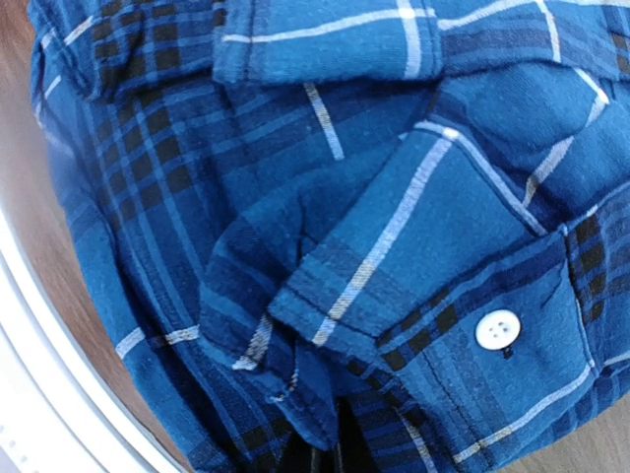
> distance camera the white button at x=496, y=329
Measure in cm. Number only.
7.2
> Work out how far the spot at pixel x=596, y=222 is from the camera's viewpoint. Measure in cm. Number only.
6.9
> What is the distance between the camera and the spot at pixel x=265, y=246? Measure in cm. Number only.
8.1
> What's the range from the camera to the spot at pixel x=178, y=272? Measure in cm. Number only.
8.4
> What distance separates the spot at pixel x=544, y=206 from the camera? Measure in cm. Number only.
7.4
